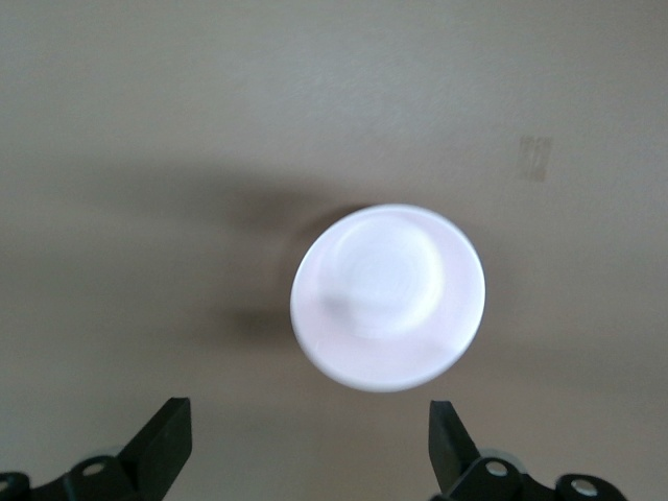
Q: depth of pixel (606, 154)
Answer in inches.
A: 10.8 in.
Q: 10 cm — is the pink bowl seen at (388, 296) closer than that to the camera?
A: Nope.
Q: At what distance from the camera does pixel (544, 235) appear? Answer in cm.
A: 28.8 cm.
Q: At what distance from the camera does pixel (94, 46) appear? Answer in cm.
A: 23.6 cm.
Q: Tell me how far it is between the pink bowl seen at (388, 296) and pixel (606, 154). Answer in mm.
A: 178 mm.
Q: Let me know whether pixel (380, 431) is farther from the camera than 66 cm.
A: Nope.
